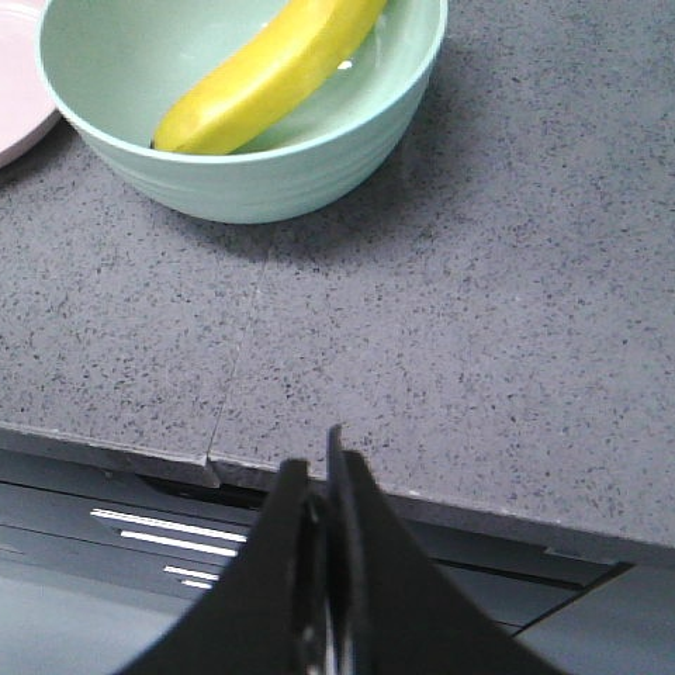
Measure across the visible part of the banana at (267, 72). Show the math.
True size ≈ 4.2 cm
Endpoints: (244, 45), (297, 106)
Size in the image = √((297 - 244)² + (106 - 45)²) = 81 px
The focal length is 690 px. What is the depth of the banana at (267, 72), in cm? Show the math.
Depth = focal length · true size / size in the image = 690 · 4.2 / 81 = 35.8 cm
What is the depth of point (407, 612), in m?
0.07
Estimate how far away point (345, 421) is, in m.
0.32
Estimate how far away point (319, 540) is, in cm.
9.4
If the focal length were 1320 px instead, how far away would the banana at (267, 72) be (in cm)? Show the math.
Depth = focal length · true size / size in the image = 1320 · 4.2 / 81 = 68.4 cm
